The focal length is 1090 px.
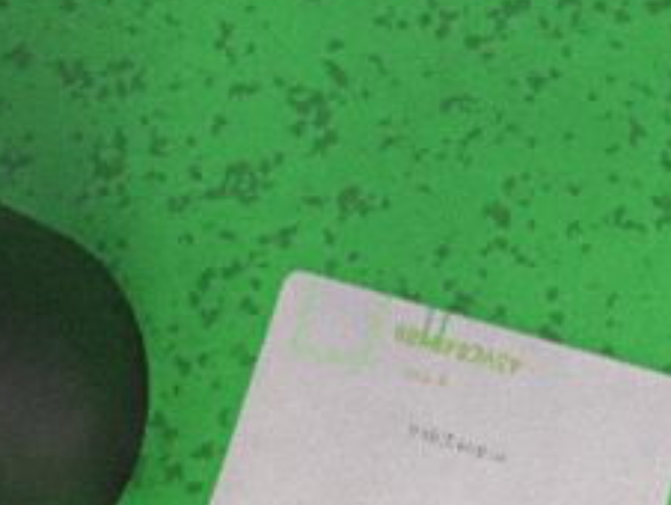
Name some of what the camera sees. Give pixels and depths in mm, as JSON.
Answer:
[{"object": "card", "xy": [455, 461], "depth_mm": 213}]

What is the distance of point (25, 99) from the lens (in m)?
0.25

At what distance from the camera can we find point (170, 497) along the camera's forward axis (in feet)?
0.74

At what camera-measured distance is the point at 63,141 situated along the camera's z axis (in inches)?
9.67

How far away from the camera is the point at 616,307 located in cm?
21.3

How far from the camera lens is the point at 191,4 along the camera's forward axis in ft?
0.81

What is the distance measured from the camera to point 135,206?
0.24m

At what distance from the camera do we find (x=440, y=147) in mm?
227
